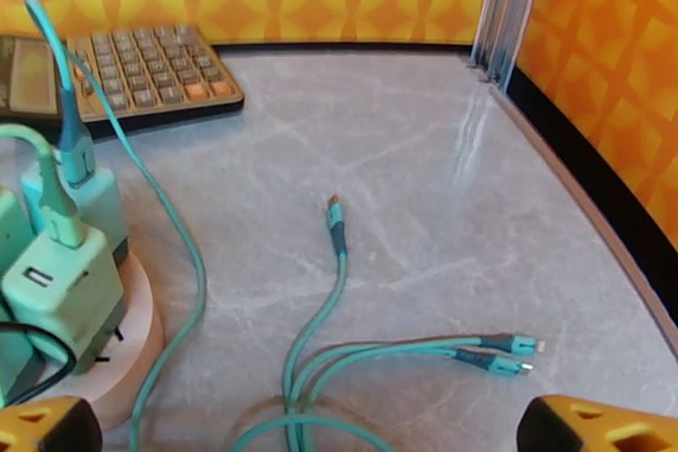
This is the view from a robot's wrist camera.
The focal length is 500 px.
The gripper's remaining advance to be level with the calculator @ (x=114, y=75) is 10.9 inches.
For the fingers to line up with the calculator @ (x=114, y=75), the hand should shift 5.7 inches left.
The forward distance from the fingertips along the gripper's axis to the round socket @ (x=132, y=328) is 3.0 inches.
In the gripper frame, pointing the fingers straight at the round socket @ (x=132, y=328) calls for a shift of 2.8 inches left and 2.2 inches down.
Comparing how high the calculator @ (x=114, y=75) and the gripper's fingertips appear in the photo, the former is higher.
